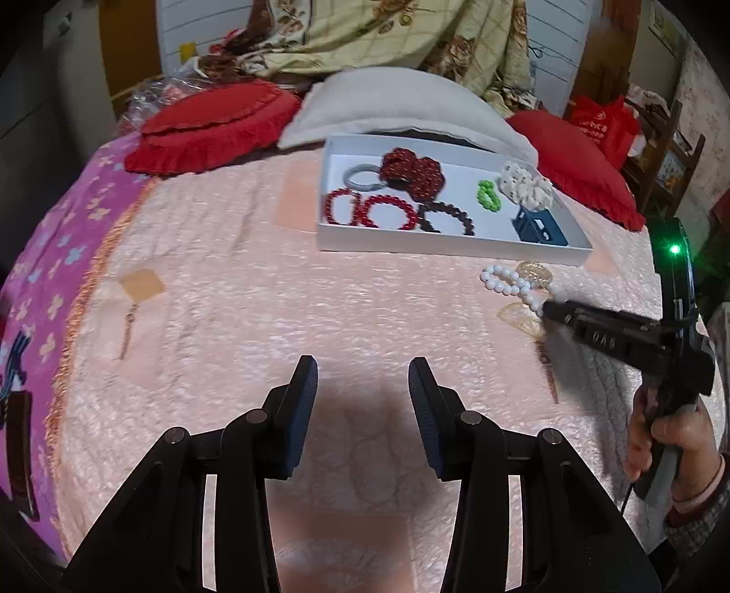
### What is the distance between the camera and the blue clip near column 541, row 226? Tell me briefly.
288 mm from the camera.

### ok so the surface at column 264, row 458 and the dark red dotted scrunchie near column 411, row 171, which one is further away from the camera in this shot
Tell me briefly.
The farther one is the dark red dotted scrunchie near column 411, row 171.

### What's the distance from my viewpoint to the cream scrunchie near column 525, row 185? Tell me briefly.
333 mm from the camera.

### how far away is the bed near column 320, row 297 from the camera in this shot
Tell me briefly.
Somewhere near 232 mm.

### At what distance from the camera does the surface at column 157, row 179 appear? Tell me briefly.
343 mm from the camera.

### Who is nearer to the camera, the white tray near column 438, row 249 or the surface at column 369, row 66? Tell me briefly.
The white tray near column 438, row 249 is in front.

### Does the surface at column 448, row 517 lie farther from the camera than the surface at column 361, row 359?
Nope

